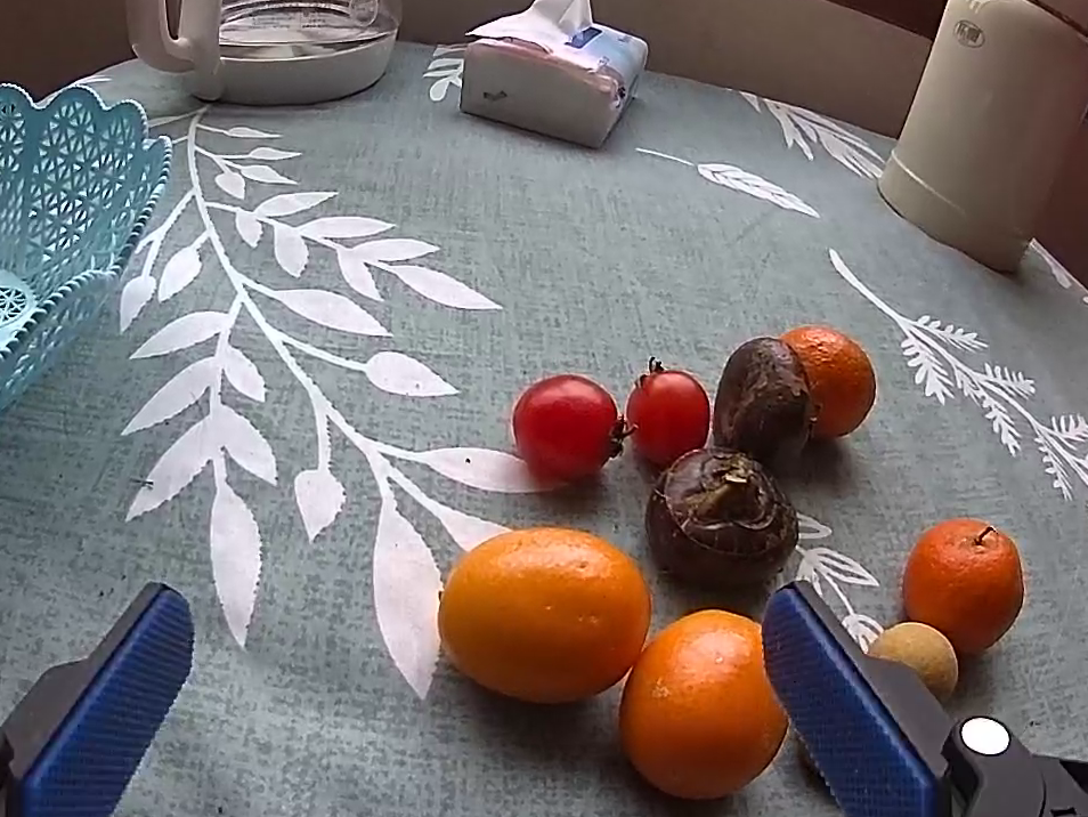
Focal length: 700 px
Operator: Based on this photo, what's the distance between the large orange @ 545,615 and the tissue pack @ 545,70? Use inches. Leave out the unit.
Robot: 13.2
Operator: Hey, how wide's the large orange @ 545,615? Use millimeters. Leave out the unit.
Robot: 43
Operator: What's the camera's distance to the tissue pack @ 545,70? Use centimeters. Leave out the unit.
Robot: 37.3
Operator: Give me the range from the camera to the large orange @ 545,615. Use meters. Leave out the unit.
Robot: 0.131
